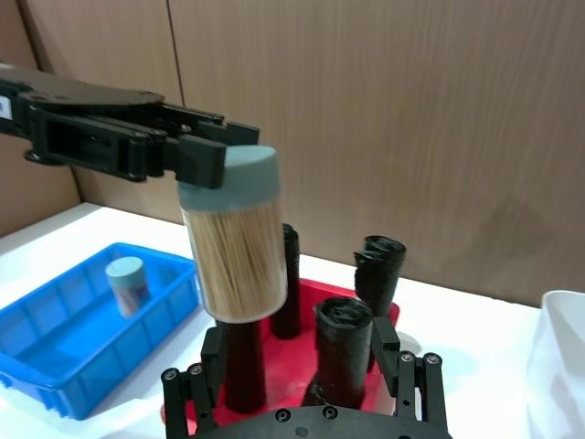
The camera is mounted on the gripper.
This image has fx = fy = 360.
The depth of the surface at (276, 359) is 46.3 cm.
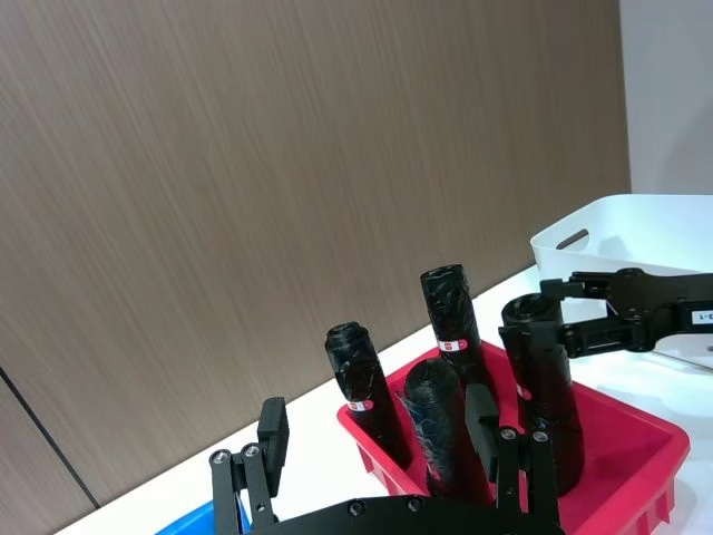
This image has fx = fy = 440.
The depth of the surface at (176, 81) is 47.8 cm.
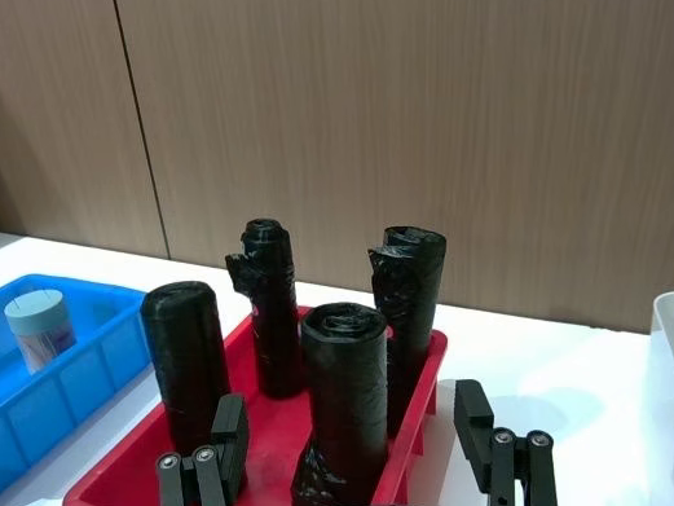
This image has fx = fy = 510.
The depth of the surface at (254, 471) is 39.3 cm.
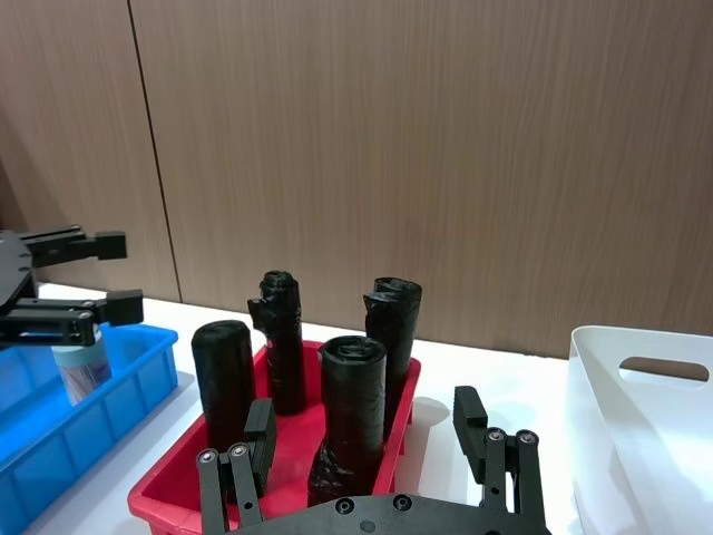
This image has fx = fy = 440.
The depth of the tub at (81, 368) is 47.7 cm.
